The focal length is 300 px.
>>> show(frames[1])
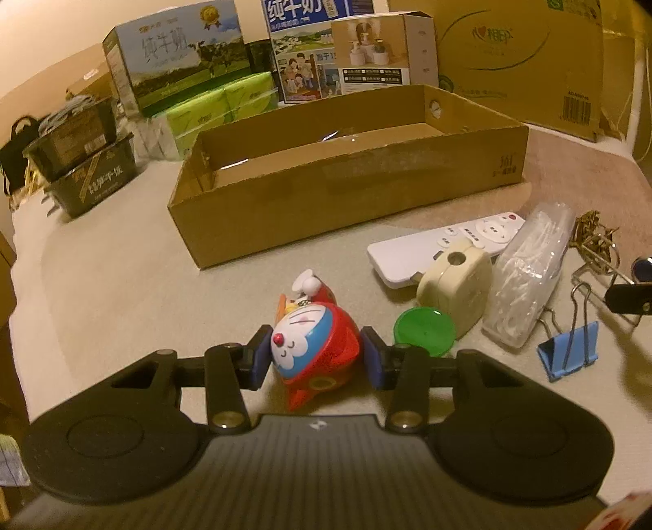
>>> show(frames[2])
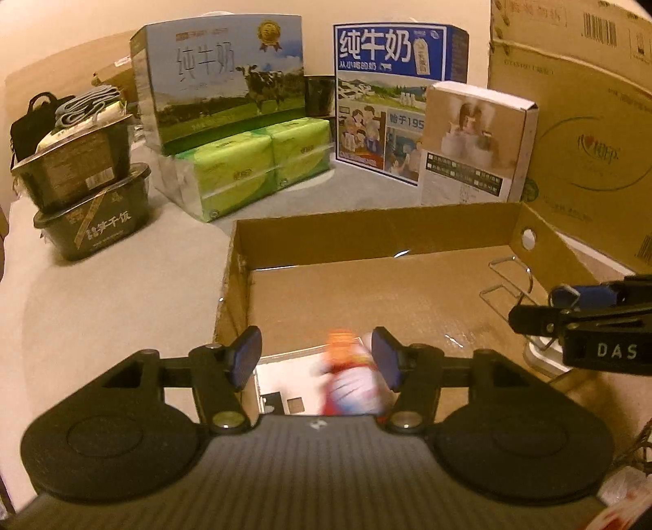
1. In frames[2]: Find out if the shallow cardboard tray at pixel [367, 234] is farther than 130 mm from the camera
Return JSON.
{"value": true}
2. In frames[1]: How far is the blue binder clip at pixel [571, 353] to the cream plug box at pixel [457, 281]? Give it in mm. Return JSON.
{"value_mm": 85}
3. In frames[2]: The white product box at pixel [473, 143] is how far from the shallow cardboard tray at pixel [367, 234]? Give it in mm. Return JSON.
{"value_mm": 175}
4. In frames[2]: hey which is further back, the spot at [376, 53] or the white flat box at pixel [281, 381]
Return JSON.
{"value": "spot at [376, 53]"}
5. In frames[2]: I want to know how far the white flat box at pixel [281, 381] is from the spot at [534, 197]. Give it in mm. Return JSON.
{"value_mm": 446}
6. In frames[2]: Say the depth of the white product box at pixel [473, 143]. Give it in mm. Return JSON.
{"value_mm": 308}
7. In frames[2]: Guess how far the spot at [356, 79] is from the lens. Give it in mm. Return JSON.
{"value_mm": 456}
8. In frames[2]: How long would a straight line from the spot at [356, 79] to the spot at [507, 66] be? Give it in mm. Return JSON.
{"value_mm": 257}
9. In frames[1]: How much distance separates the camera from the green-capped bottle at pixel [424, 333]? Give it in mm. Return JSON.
{"value_mm": 131}
